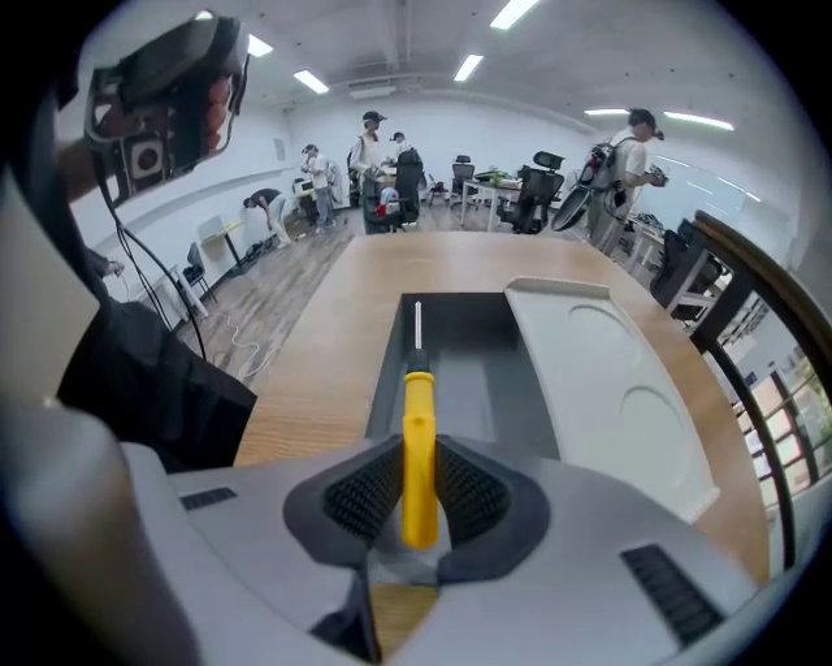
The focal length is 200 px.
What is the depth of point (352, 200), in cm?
407.5
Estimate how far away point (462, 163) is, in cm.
350.0
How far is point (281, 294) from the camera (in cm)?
185.8
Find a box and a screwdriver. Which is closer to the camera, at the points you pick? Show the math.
Box: at (385, 370), depth ~ 17.1 cm
Screwdriver: at (419, 431), depth ~ 10.7 cm
Compare the depths: 10.7 < 17.1
Closer to the camera: screwdriver
